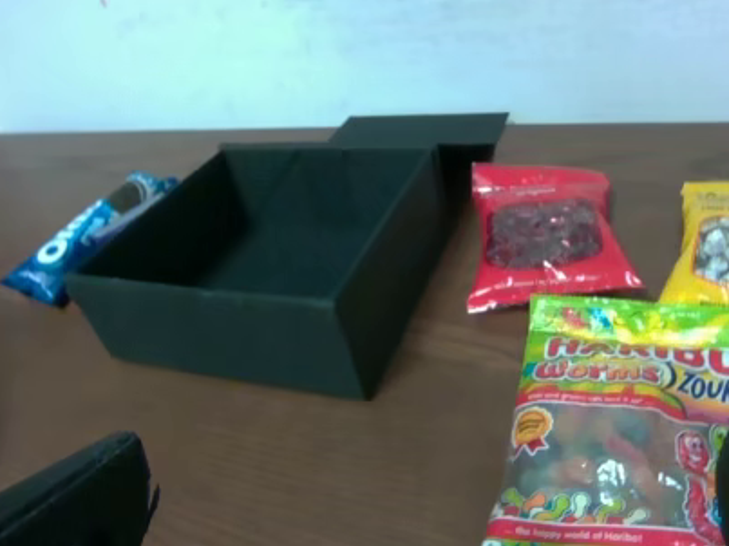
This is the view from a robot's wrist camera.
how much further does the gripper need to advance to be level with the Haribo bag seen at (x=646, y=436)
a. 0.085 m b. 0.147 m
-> b
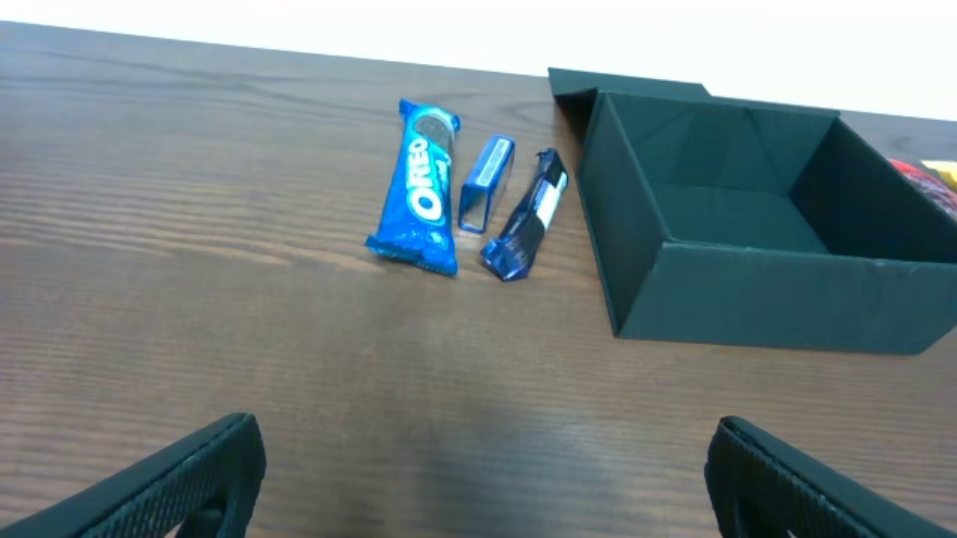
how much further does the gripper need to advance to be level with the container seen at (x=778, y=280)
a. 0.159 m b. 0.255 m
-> a
